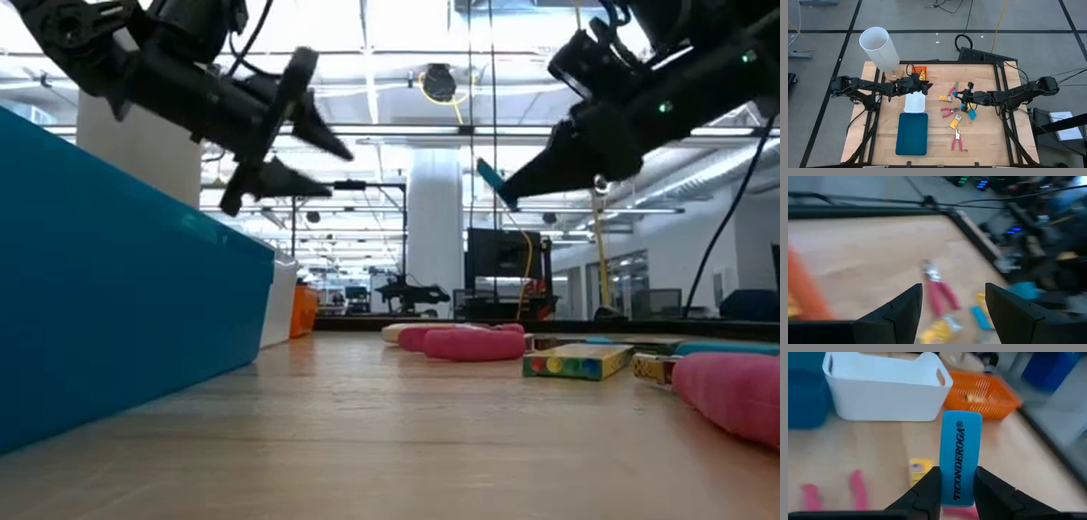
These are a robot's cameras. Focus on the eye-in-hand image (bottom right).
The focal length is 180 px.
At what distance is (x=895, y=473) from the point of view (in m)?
0.26

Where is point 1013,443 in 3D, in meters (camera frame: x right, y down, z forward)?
(0.158, 0.015, 0.376)

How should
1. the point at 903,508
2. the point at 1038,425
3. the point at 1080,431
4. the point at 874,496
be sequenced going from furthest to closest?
the point at 1080,431, the point at 1038,425, the point at 874,496, the point at 903,508

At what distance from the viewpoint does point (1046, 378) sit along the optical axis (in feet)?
9.15

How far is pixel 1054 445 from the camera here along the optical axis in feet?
1.25

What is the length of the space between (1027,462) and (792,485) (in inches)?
14.41

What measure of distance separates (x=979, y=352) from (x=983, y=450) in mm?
428

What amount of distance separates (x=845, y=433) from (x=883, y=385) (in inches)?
3.77

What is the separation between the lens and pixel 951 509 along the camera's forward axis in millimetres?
230

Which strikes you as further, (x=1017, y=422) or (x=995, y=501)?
(x=1017, y=422)

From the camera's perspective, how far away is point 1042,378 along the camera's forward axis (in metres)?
2.84

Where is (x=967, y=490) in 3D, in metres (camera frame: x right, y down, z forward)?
(0.016, 0.029, 0.097)

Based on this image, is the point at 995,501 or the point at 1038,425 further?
the point at 1038,425

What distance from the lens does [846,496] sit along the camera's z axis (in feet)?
0.71

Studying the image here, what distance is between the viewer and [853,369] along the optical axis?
1.200ft

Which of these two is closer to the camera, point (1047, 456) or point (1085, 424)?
point (1047, 456)

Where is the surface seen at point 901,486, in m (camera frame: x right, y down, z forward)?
(-0.048, 0.068, 0.243)

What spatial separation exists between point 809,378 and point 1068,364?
333.7 centimetres

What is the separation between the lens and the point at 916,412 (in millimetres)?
325

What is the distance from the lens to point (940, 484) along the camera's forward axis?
3.49 inches

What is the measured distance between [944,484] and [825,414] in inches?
9.89

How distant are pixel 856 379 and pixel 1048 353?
323.3 cm

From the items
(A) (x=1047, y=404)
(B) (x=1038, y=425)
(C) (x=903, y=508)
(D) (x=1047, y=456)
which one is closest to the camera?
(C) (x=903, y=508)
